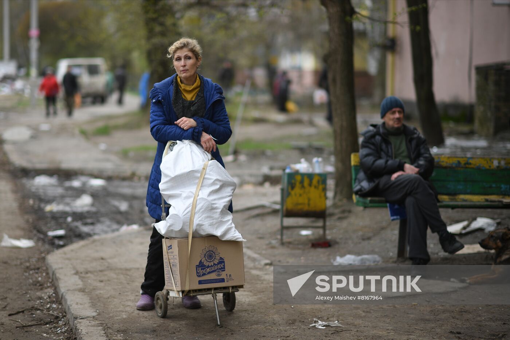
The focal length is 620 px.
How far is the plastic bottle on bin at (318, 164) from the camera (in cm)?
712.9
